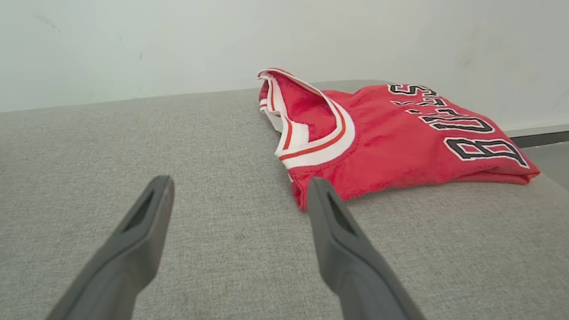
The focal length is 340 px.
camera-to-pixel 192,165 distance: 11 inches
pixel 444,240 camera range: 9 inches
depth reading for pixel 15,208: 9 inches
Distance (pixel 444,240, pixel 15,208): 12 inches
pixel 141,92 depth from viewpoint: 27 inches
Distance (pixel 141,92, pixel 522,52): 34 inches
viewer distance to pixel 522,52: 33 inches
